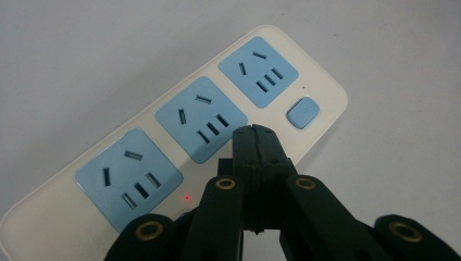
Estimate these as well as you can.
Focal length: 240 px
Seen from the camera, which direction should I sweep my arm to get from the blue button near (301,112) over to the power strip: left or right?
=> left
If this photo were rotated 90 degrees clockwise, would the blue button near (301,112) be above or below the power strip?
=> below
